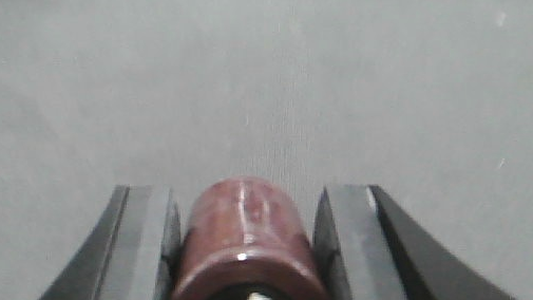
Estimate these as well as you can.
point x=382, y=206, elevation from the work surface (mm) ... 267
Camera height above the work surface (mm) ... 351
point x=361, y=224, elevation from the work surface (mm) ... 269
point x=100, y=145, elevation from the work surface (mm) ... 0
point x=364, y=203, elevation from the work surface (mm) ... 267
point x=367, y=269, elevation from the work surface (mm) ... 273
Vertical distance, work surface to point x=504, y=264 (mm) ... 0
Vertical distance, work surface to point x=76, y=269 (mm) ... 273
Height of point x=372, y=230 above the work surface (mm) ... 269
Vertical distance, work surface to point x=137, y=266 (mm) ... 273
